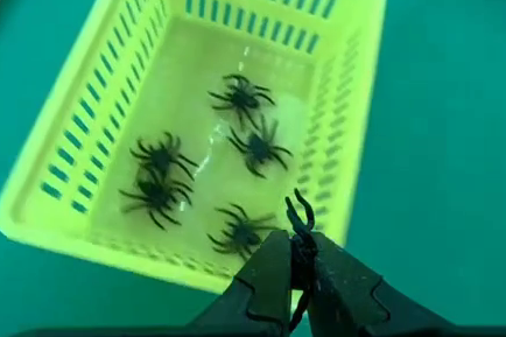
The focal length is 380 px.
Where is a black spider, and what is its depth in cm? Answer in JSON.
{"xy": [303, 247], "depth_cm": 9.5}
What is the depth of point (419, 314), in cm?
6.2
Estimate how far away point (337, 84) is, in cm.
18.4
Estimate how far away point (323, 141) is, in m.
0.175
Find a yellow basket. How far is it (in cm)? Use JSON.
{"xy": [358, 55], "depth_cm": 17.1}
